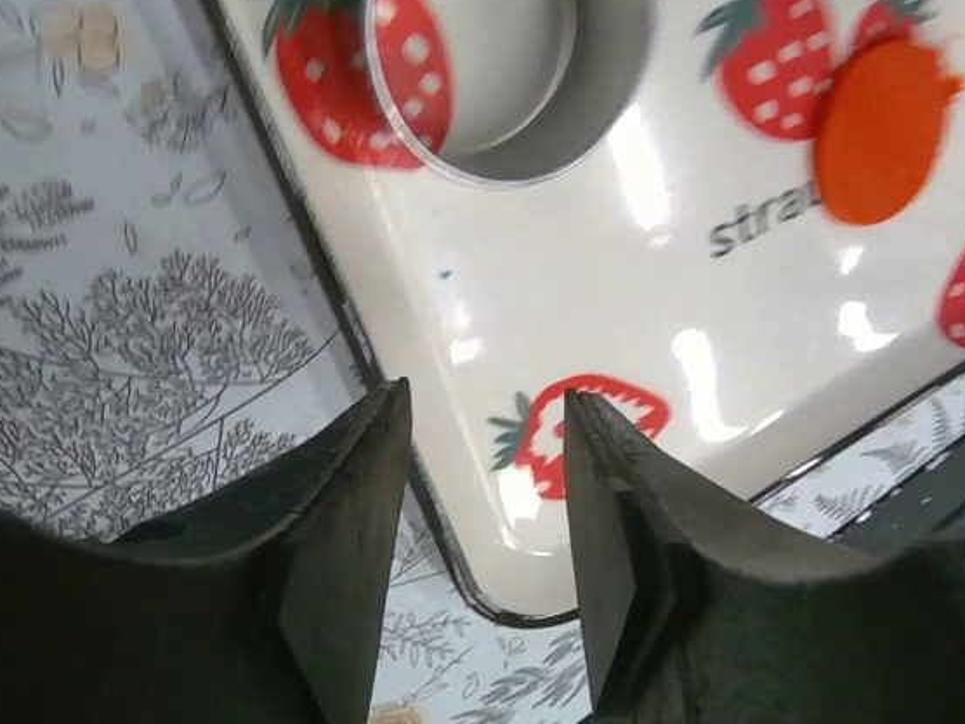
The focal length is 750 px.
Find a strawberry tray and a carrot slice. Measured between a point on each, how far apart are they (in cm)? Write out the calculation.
Strawberry tray: pixel (802, 238), depth ≈ 26.3 cm
Carrot slice: pixel (884, 115), depth ≈ 25.5 cm
Gap across the image ≈ 4.9 cm
Depth gap = 26.3 - 25.5 = 0.8 cm
Distance = √(gap across the image² + depth gap²) = √(4.9² + 0.8²) = 5.0 cm
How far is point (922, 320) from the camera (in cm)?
30.6
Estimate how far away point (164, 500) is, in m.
0.201
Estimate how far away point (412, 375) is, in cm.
21.6
